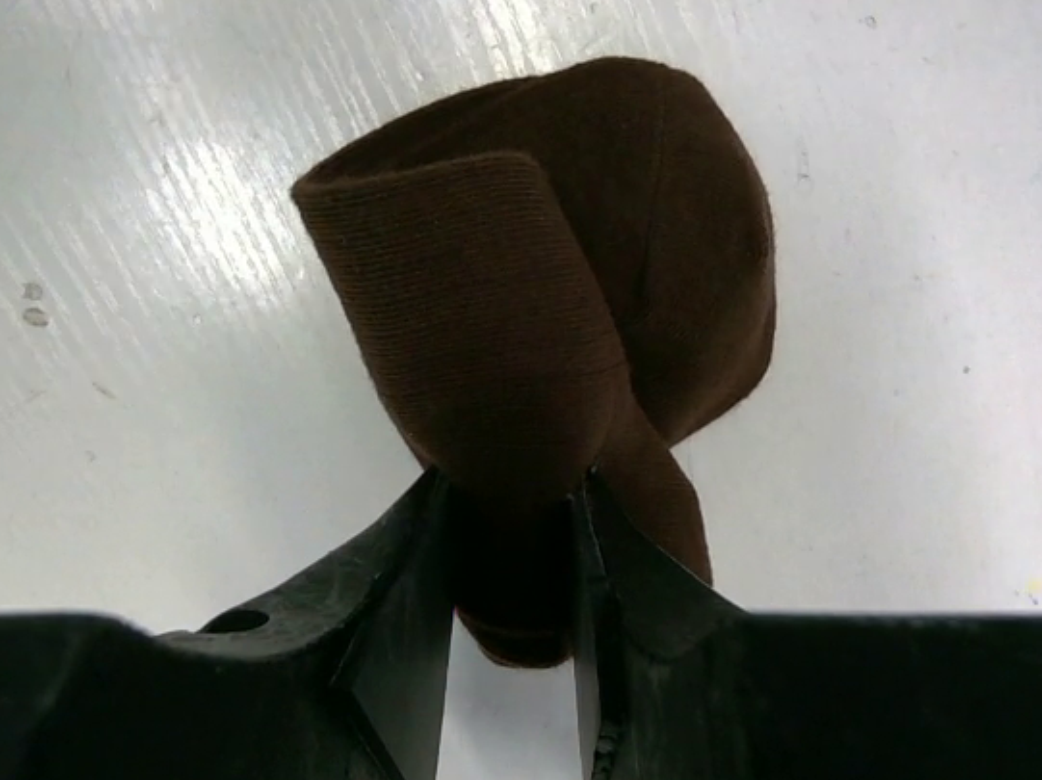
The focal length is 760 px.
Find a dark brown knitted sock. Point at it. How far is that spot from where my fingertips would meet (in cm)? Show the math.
Where the fingertips would meet: pixel (512, 479), depth ≈ 14.9 cm
Dark brown knitted sock: pixel (547, 245), depth ≈ 12.7 cm
Ahead = object depth − fingertip depth = 12.7 − 14.9 = -2.2 cm
Right of the fingertips ≈ 0.7 cm
Down from the fingertips ≈ -4.2 cm
Distance = √(ahead² + right² + down²) = √((-2.2)² + 0.7² + (-4.2)²) = 4.8 cm
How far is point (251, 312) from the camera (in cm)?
15.6
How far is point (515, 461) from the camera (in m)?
0.13
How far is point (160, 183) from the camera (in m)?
0.15
